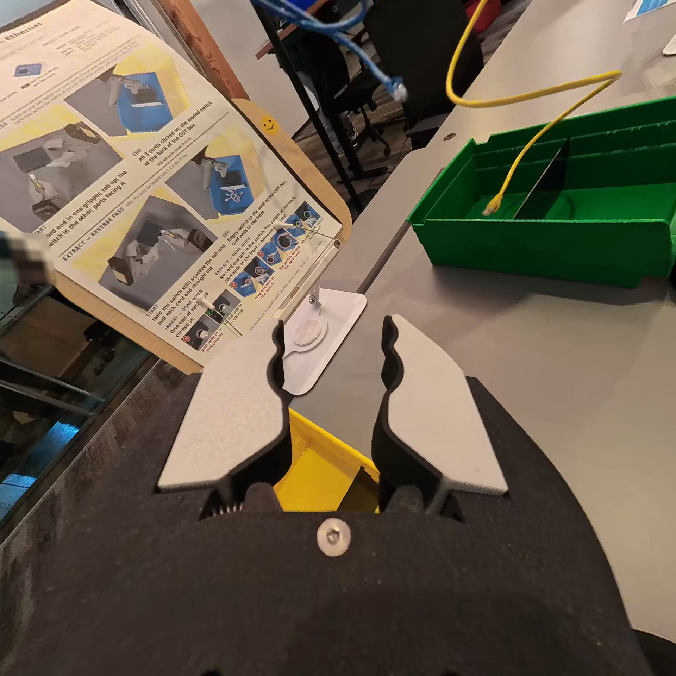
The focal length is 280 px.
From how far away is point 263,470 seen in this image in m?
0.069

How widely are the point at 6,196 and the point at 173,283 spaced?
0.157 meters

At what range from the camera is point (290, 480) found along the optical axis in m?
0.389

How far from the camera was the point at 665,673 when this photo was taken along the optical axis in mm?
174

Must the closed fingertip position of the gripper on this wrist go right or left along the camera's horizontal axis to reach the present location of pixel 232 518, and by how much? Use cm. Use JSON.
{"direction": "left", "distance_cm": 1.8}

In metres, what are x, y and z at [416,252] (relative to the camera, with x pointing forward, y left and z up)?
(0.546, -0.151, 0.164)

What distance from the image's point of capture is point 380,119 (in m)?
3.239

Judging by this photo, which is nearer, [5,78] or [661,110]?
[5,78]

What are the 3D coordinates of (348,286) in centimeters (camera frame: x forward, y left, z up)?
(58.9, -2.2, 10.8)

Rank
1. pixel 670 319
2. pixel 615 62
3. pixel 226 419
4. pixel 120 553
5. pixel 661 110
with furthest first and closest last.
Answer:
1. pixel 615 62
2. pixel 661 110
3. pixel 670 319
4. pixel 226 419
5. pixel 120 553

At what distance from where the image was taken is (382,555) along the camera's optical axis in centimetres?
4.7

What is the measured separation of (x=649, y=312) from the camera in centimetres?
30.4

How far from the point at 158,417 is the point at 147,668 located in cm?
5.0

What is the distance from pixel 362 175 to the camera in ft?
8.402

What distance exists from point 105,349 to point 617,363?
411.1cm

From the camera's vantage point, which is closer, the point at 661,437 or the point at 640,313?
the point at 661,437

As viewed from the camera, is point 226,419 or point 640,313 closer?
point 226,419

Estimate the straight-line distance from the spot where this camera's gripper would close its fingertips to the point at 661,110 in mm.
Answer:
505

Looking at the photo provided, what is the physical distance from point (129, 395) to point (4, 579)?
1.261m

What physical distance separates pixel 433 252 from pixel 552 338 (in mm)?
219

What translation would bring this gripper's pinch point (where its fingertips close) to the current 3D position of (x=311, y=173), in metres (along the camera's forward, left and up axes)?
(0.278, 0.038, 0.237)

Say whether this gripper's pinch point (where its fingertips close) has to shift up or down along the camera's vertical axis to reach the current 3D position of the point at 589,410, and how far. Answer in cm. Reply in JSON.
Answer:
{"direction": "down", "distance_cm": 8.0}

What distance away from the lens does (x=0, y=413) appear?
2957 millimetres

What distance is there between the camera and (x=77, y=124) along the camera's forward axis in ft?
0.988

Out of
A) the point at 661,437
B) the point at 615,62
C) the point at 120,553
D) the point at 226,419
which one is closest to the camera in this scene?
the point at 120,553

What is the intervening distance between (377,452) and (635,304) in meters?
0.405

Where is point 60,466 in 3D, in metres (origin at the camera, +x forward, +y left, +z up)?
(2.299, 2.250, -1.043)
